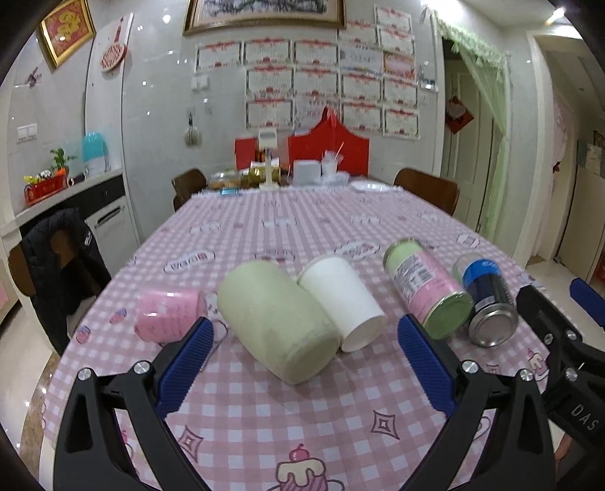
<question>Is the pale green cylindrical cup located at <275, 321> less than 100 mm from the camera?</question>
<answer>no</answer>
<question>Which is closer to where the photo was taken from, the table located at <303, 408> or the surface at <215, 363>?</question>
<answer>the table located at <303, 408></answer>
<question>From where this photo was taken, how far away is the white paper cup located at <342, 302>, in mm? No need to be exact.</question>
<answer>213 mm</answer>
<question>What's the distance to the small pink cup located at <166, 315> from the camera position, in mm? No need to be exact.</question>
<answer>190 mm</answer>
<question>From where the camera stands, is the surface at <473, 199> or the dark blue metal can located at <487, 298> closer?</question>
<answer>the dark blue metal can located at <487, 298></answer>
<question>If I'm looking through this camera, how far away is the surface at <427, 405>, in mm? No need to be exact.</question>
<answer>152 mm</answer>
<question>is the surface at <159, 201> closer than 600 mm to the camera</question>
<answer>no</answer>
